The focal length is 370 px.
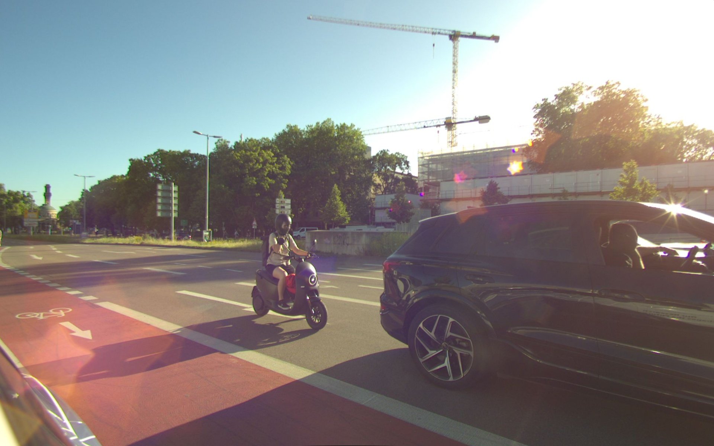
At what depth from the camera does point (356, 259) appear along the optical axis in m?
16.3

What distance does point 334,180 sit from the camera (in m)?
78.7

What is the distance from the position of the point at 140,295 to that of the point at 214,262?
7.60 m

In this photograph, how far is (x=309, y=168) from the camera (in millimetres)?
79518

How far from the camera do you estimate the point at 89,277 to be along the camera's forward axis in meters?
11.6

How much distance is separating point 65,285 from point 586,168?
182ft

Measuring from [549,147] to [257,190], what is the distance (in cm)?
4736

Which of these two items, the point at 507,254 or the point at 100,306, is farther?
the point at 100,306

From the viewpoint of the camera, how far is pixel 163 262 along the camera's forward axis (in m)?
16.8

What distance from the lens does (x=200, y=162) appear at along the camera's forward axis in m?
77.2

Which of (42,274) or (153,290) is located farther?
(42,274)

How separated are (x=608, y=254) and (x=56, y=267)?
61.0 feet

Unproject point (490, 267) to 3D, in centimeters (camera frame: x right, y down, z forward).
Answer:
(117, 37, 313)

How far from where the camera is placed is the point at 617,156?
52.9 meters

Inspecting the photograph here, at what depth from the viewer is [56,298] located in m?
8.02

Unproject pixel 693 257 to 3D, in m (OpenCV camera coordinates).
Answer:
(3.22, 0.33, 3.50)

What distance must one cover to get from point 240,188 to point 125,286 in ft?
200

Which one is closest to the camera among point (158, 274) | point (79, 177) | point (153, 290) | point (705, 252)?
point (705, 252)

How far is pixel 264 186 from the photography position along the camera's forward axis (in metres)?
61.0

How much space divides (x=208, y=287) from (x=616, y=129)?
5785 centimetres

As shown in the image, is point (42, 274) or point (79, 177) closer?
point (42, 274)

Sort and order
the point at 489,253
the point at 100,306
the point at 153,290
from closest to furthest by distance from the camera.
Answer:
the point at 489,253, the point at 100,306, the point at 153,290

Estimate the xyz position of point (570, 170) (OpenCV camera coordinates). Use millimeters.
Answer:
(25901, -5869, 43895)
